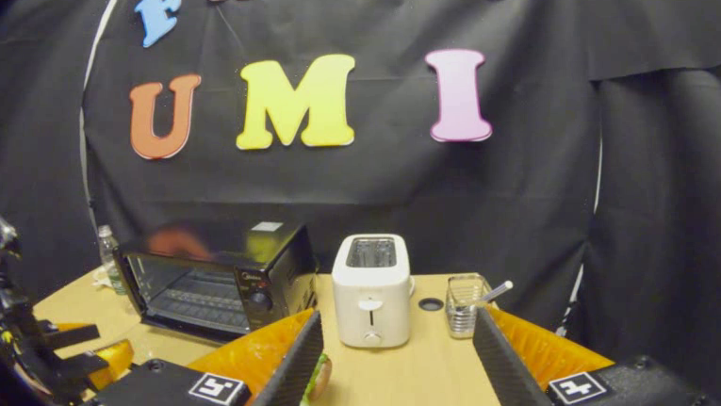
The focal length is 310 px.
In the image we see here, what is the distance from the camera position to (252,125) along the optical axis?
83.0 centimetres

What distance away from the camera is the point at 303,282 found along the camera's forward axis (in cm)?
57.2

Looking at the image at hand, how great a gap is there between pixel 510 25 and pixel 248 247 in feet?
3.050

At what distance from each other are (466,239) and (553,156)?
38.5 centimetres

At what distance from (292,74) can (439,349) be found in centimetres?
86.5

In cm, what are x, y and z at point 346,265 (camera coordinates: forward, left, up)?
(52.0, 2.6, -12.3)

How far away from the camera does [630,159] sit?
0.551m

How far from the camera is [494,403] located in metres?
0.312

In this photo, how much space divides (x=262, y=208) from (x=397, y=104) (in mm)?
518

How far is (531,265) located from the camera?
2.693ft

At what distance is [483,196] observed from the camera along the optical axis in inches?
31.40

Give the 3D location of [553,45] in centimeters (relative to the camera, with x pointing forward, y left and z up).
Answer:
(65.3, -57.1, 54.2)

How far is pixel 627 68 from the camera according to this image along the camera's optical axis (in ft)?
1.545

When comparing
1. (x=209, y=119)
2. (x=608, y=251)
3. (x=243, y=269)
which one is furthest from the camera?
(x=209, y=119)

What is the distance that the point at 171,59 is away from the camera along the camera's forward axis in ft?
2.469

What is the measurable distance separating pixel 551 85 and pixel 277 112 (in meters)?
0.813

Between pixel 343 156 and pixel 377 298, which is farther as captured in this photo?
pixel 343 156

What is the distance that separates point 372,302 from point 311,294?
0.200 m

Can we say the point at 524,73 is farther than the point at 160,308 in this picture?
Yes

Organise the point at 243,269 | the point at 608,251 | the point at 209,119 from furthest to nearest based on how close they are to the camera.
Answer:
the point at 209,119 > the point at 608,251 > the point at 243,269

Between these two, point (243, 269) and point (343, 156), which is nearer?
point (243, 269)

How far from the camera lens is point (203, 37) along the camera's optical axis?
2.507ft

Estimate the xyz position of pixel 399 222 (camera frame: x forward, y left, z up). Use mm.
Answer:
(841, -108, -63)
